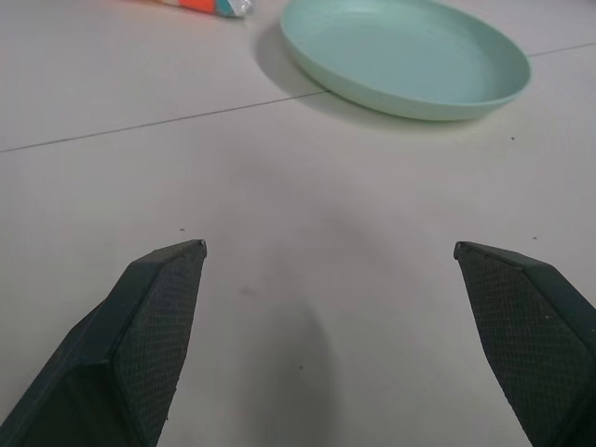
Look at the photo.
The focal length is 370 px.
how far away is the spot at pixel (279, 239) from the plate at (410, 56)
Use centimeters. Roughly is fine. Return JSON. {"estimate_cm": 22}
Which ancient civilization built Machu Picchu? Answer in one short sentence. Machu Picchu was built by the Inca.
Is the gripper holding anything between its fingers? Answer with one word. No
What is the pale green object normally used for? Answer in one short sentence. It is normally used for holding or serving food.
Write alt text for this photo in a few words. Gripper over a table with a green plate
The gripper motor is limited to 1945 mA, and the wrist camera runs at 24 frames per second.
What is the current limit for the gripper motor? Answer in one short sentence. The gripper motor is limited to 1945 mA.
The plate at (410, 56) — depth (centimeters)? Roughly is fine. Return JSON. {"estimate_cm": 30}
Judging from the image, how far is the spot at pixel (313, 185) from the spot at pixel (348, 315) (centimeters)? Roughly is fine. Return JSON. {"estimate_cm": 8}
